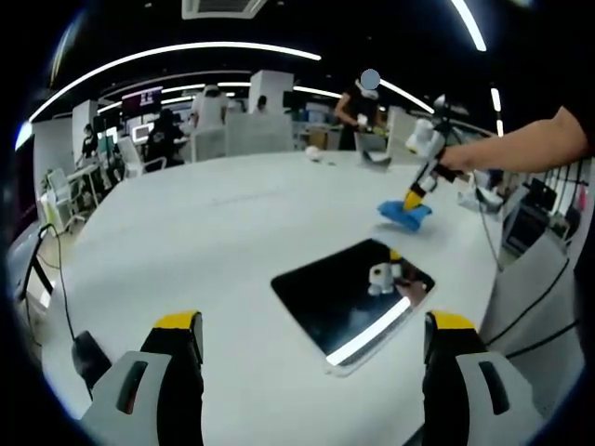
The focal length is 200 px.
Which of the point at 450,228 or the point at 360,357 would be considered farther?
the point at 450,228

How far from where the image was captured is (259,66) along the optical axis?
3.889m

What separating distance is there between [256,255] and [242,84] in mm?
6072

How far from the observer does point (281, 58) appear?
356.2cm

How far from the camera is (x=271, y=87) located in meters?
4.241

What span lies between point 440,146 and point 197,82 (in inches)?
239.93

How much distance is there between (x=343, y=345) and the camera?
0.619 feet

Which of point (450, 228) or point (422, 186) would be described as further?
point (450, 228)

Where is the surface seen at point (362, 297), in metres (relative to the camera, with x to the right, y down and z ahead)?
(0.074, 0.096, 0.252)

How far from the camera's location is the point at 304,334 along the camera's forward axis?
20.1 centimetres

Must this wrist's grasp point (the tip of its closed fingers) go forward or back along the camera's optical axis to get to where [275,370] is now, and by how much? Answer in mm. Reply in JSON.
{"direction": "forward", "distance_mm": 37}

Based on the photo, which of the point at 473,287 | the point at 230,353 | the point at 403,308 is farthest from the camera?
the point at 473,287

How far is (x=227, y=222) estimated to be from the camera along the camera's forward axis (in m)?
0.402

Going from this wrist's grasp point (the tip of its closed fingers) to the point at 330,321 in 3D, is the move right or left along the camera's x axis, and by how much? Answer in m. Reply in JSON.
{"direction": "right", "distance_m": 0.029}

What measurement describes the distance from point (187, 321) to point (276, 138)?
1.239m

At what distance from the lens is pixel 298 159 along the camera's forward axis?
1006 millimetres

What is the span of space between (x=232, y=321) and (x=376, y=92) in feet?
6.258

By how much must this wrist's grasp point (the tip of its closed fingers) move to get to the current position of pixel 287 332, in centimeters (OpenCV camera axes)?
(-2.1, 7.0, 8.0)

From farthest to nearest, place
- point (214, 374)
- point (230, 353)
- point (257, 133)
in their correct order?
point (257, 133) → point (230, 353) → point (214, 374)

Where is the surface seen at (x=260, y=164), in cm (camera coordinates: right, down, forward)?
(-21.5, -28.5, 85.3)

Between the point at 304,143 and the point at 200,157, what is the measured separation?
3.015m

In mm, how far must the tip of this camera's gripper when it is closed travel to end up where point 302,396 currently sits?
112

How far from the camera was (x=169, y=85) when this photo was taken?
3307 mm

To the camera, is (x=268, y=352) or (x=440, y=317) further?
(x=268, y=352)

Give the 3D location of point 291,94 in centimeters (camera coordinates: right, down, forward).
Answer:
(-36.2, -289.9, 360.0)

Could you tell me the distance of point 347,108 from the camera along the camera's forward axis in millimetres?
1512

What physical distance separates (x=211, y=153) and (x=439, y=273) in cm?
183.1
